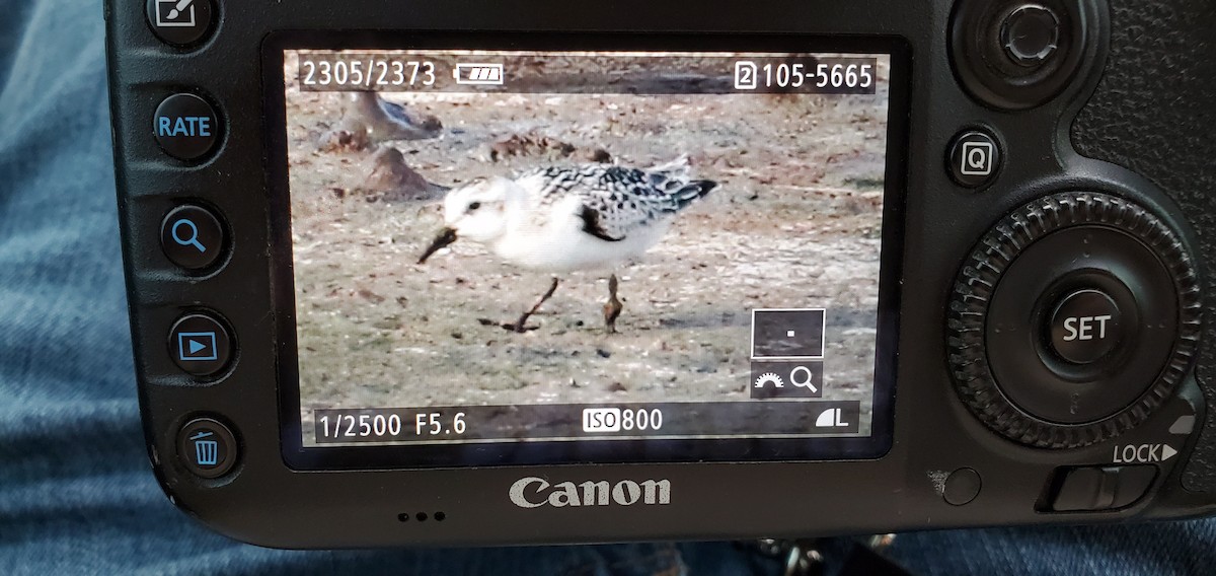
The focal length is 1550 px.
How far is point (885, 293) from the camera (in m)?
0.17
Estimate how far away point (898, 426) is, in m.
0.17
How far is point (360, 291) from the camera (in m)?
0.17
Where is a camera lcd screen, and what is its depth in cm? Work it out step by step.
Position in the image: (589, 256)
Edges: (292, 250), (895, 256)
Apparent span = sqrt((895 - 292)^2 + (256 - 250)^2) = 603 px
Real span: about 6.5 cm
Distance = focal length * real span / apparent span = 1550 * 6.5 / 603 = 16.7 cm
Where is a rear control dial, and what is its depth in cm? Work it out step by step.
Position in the image: (1071, 319)
Edges: (981, 419), (1161, 222)
Apparent span = sqrt((1161 - 981)^2 + (419 - 222)^2) = 267 px
Real span: about 2.9 cm
Distance = focal length * real span / apparent span = 1550 * 2.9 / 267 = 16.8 cm
